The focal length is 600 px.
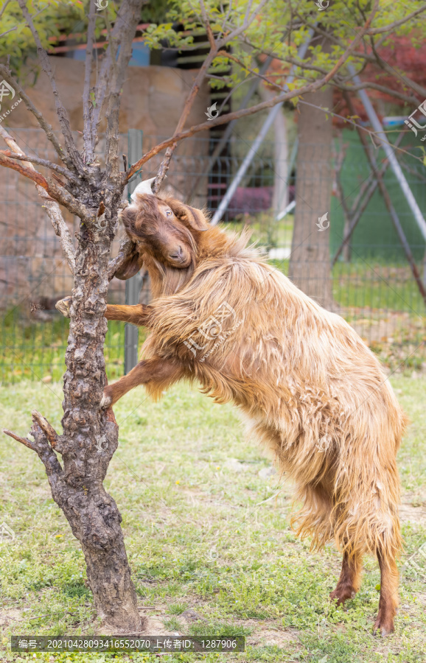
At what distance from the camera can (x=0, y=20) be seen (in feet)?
13.7

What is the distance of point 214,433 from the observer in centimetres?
571

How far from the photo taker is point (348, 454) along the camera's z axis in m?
2.96

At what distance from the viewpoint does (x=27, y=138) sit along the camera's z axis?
7258 mm

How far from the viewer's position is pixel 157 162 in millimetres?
8062

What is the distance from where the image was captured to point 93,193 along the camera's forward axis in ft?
8.43

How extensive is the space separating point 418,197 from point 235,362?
12.2 m

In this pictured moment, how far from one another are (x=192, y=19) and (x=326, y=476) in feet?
16.6

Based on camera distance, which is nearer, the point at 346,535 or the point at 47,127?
the point at 47,127

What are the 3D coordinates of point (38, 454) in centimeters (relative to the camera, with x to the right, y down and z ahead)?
(-79, 56, 273)

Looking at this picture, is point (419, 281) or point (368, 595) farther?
point (419, 281)

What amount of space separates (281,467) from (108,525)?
41.7 inches

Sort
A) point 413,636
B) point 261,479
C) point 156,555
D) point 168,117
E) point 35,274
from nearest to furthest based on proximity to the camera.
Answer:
point 413,636, point 156,555, point 261,479, point 35,274, point 168,117

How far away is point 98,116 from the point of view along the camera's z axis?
266cm

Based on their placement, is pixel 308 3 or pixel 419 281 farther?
pixel 419 281

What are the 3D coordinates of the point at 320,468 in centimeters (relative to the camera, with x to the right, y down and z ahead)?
(55, 71, 310)

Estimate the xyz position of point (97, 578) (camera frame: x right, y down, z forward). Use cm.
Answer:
(-52, 112, 271)

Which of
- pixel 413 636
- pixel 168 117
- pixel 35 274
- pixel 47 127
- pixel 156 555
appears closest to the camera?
pixel 47 127

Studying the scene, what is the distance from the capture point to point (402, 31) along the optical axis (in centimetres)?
601

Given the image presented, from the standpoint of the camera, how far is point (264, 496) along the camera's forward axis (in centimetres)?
447

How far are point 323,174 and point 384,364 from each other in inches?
104

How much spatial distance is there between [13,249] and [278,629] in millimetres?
6760

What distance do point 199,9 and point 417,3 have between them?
1.98 m
